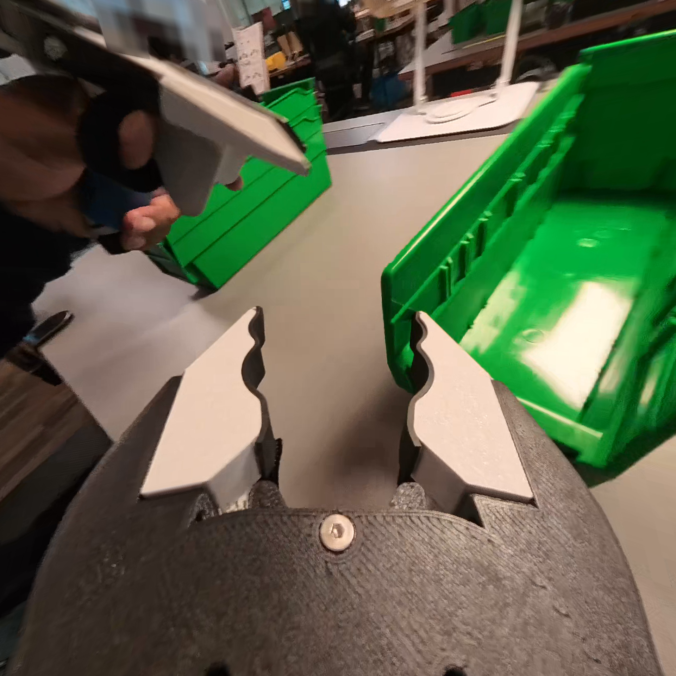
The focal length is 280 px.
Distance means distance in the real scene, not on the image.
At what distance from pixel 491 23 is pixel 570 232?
189.9 cm

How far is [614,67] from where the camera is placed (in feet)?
0.692

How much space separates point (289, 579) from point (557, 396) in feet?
0.591

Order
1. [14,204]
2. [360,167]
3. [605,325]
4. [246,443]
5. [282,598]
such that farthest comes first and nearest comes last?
[360,167] > [605,325] > [14,204] > [246,443] > [282,598]

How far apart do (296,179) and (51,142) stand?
30.5 centimetres

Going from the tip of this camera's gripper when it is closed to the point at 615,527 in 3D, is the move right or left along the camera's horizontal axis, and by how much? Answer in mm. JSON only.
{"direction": "right", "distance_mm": 126}

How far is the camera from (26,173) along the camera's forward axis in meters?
0.144

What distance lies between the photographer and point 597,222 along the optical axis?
0.233 metres

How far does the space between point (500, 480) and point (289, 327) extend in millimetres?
236

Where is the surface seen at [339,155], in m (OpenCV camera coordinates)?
(0.002, -0.346, 0.539)

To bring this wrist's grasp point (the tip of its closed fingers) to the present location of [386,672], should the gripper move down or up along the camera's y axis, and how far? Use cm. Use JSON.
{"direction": "down", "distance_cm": 5.8}

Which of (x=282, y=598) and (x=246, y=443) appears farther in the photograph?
(x=246, y=443)

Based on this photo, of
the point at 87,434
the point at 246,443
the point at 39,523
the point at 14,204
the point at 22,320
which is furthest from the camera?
the point at 87,434

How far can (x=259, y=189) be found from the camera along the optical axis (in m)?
0.360

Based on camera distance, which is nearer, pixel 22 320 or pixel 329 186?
pixel 22 320

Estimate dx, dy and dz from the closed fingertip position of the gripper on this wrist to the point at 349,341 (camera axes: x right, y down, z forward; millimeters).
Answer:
(12, 18, 92)

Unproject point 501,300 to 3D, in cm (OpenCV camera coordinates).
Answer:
(12.4, -2.8, 21.5)

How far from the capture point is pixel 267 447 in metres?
0.075

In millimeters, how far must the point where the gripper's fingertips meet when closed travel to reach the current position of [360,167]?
425

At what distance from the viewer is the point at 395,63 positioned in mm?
3779

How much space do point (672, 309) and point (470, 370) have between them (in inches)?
5.67

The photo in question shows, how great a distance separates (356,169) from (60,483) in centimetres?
61.5

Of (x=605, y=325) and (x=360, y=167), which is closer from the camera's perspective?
(x=605, y=325)

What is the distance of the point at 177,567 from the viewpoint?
1.80 inches

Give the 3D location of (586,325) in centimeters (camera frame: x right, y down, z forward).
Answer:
(16.3, -0.8, 18.6)

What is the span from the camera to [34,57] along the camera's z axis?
112 mm

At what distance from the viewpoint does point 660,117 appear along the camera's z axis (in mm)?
212
